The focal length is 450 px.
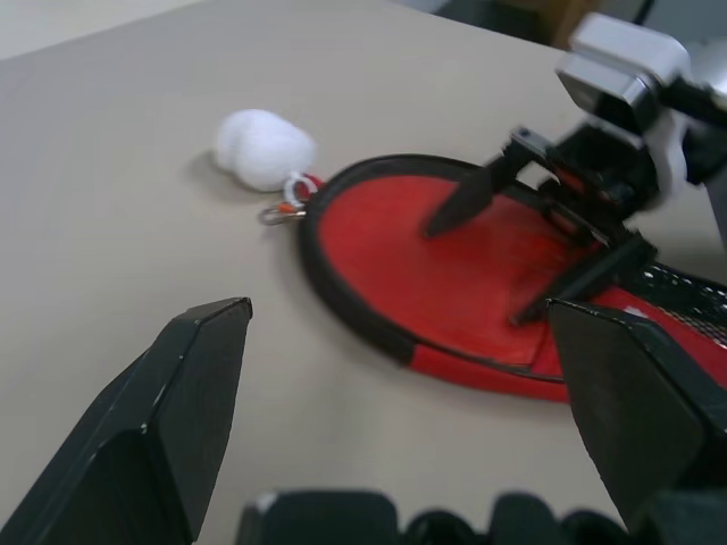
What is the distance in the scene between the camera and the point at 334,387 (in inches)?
7.80

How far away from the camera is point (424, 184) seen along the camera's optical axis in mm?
311

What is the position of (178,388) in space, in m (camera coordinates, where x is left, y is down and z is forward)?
(0.027, 0.016, 0.065)

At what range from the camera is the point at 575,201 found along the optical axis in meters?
0.260

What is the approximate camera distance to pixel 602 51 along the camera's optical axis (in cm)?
18.7

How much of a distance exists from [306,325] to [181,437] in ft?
0.512

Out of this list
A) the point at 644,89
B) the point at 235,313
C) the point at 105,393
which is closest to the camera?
the point at 105,393

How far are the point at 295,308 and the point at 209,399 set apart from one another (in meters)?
0.153

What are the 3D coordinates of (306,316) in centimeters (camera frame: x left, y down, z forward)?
(2.9, 2.0, 22.5)

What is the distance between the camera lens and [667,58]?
180mm

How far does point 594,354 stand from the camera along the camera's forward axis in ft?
0.275

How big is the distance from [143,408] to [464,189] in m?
0.236

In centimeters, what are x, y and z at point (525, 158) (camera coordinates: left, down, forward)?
(-9.5, -6.9, 26.1)

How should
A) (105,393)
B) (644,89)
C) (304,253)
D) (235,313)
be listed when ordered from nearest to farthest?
(105,393) → (235,313) → (644,89) → (304,253)

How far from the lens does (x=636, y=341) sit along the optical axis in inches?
2.86

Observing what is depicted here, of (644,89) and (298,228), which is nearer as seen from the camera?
(644,89)

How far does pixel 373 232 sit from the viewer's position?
0.876 ft

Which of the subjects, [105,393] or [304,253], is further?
[304,253]

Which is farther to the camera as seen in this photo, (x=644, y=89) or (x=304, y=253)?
(x=304, y=253)

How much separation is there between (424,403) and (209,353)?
0.469ft

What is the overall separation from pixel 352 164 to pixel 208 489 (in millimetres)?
281

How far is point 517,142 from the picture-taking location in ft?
0.843
